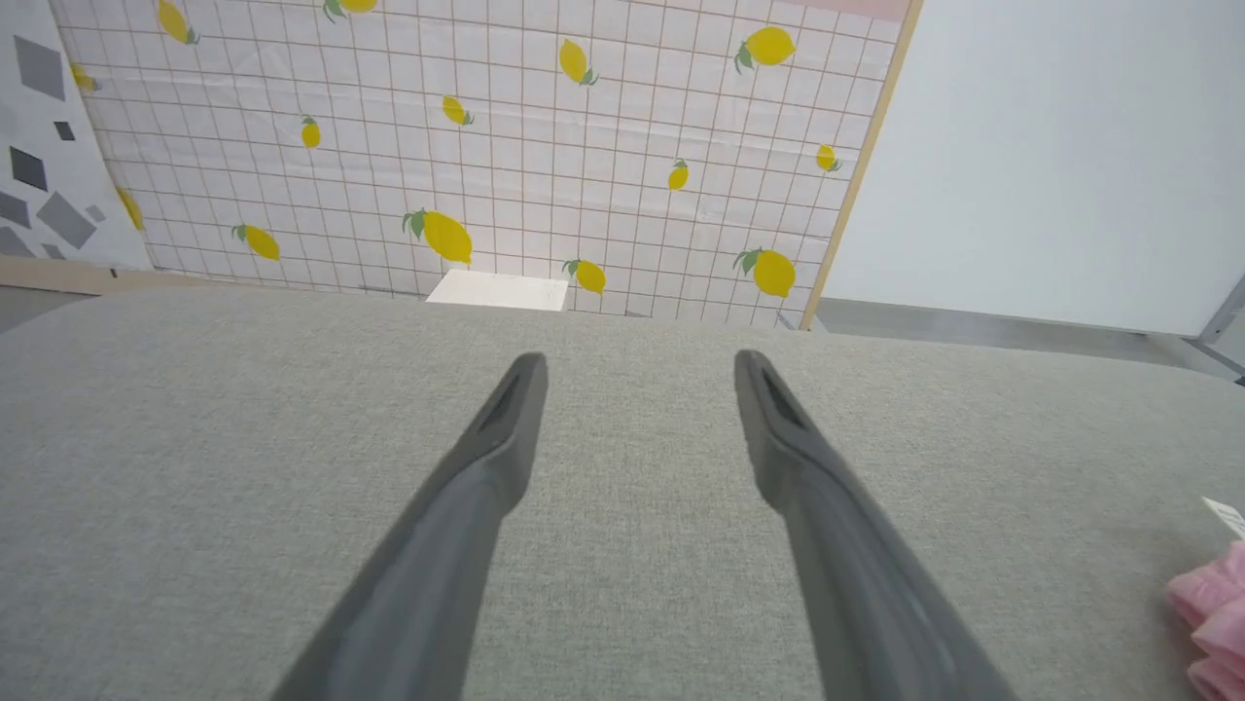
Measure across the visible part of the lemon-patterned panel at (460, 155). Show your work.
Physical size ≈ 114.0 cm
Edge pixels: (99, 146), (855, 165)
Apparent size = √((855 - 99)² + (165 - 146)²) = 756 px
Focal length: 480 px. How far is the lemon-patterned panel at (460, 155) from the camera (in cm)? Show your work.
Depth = focal length · physical size / apparent size = 480 · 114.0 / 756 = 72.4 cm
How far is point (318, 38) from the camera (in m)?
0.620
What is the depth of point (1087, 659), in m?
0.168
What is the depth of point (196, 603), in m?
0.156
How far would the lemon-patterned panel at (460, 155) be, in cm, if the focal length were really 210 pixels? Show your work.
Depth = focal length · physical size / apparent size = 210 · 114.0 / 756 = 31.7 cm
